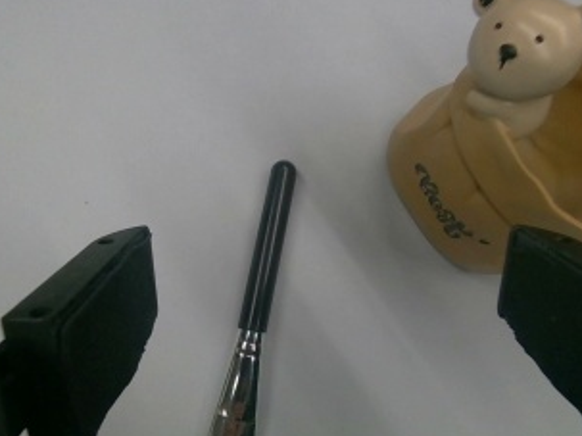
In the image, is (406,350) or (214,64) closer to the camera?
(406,350)

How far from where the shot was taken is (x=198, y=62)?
201 mm

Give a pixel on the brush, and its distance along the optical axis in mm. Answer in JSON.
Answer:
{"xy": [260, 292], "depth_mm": 171}

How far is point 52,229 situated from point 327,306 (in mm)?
121

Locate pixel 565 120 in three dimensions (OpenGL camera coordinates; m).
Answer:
(0.111, 0.040, -0.168)

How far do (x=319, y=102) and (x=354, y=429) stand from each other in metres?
0.146

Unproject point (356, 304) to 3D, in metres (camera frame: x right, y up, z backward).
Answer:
(0.028, -0.038, -0.182)

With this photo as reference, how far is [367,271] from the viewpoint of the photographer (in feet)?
0.610

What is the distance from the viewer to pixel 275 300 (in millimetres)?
179

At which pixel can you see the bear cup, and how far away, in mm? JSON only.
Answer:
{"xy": [546, 150], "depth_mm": 184}

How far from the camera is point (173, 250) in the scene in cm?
17.9

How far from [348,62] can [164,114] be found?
0.094 metres

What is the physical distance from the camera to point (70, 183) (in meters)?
0.181

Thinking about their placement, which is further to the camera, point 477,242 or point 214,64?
point 214,64

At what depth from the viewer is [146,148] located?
18.8 centimetres

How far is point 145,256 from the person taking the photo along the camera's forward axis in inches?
3.55

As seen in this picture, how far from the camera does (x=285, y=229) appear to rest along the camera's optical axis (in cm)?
18.2
